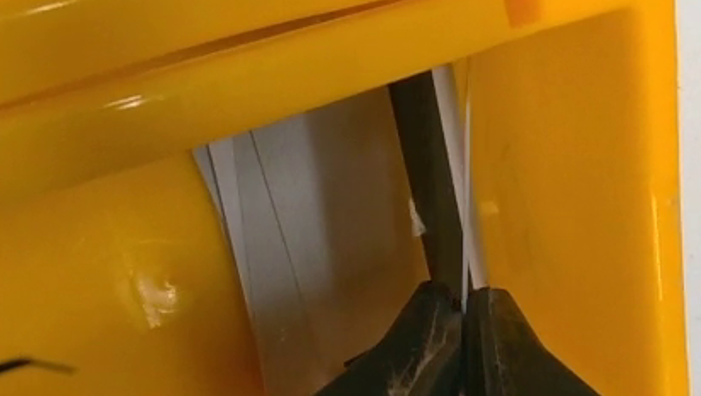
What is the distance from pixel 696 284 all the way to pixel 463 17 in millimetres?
214

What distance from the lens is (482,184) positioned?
0.181m

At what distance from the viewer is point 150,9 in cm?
9.2

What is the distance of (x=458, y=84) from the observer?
17.1 centimetres

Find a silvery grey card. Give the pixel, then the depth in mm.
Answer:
(303,235), 184 mm

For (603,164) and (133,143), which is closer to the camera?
(133,143)

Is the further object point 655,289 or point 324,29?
point 655,289

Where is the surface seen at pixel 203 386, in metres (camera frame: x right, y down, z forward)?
(-0.036, 0.048, 0.193)

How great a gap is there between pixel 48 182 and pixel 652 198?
103 millimetres

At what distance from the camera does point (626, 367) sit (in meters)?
0.159

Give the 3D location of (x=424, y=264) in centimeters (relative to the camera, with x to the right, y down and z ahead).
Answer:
(2.0, 1.8, 19.7)

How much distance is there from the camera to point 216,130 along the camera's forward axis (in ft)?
0.324

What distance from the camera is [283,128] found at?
174mm

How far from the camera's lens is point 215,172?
0.570 ft

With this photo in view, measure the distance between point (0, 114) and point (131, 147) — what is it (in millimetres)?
14

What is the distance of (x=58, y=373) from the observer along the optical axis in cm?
17.7

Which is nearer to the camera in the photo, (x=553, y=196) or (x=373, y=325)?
(x=553, y=196)

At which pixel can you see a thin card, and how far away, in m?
[467, 192], 0.183 m

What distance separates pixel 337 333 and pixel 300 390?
0.059 ft
